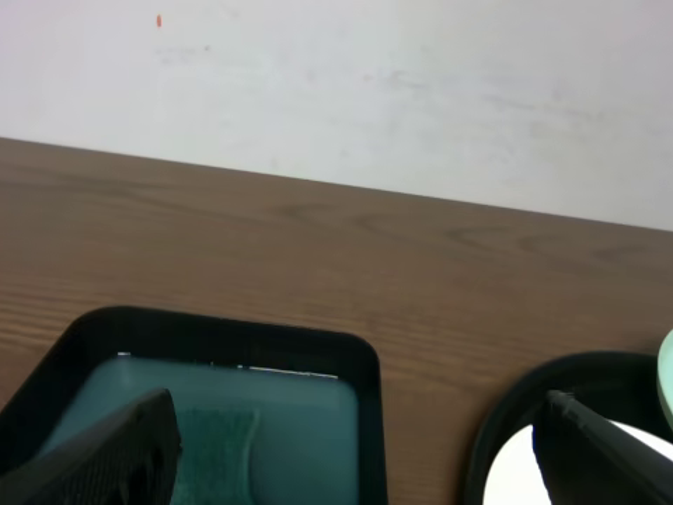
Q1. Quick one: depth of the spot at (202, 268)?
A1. Close to 0.413 meters.

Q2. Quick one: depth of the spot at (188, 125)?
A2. Close to 0.566 meters.

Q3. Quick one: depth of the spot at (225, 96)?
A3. Close to 0.548 meters.

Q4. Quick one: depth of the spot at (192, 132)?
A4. Close to 0.571 meters.

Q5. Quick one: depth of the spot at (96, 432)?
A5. Close to 0.072 meters.

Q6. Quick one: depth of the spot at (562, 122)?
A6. Close to 0.559 meters.

